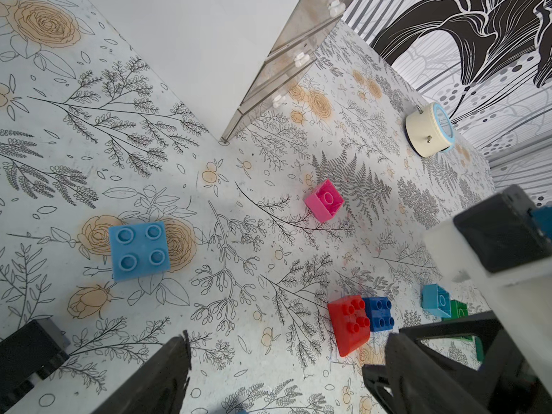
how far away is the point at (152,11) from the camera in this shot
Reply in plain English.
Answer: The point at (152,11) appears at a camera distance of 18.2 cm.
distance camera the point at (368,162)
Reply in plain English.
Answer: The point at (368,162) is at a depth of 36.2 cm.
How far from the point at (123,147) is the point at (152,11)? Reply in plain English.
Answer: In the real scene, the point at (152,11) and the point at (123,147) are separated by 9.7 cm, point to point.
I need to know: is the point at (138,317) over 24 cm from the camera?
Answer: no
